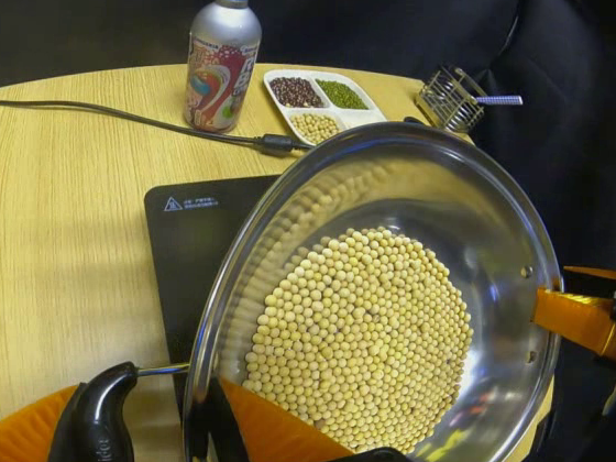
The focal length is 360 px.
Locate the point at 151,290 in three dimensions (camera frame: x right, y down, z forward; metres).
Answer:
(-0.098, 0.044, 0.204)

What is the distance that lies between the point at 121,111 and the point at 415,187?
25.1 centimetres

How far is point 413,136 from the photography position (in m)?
0.19

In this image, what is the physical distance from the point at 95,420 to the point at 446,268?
24.4cm

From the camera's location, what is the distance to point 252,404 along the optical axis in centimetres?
11.3

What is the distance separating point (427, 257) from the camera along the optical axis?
9.88 inches

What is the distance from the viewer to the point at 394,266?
0.24 metres

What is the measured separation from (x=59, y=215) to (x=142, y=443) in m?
0.19

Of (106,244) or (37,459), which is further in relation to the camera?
(106,244)

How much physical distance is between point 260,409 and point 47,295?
6.40 inches

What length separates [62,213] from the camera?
203mm

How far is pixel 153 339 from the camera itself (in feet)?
0.62

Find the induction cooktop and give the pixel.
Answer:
[196,259]

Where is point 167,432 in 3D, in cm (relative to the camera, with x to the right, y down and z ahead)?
(-7.2, 14.0, 16.9)

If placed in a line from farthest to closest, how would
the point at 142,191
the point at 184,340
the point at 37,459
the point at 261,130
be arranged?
the point at 261,130 → the point at 142,191 → the point at 184,340 → the point at 37,459

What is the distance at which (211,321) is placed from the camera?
118 mm

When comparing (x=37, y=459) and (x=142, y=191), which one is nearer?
(x=37, y=459)

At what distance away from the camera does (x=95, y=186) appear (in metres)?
0.22
